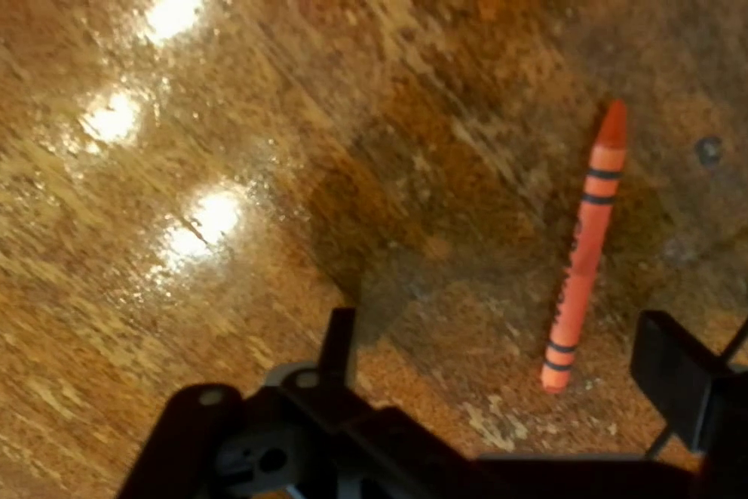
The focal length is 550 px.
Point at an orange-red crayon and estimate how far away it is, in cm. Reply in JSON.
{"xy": [608, 153], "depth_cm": 13.5}
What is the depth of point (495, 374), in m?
0.173
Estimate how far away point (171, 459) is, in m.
0.092
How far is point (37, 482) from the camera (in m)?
0.196
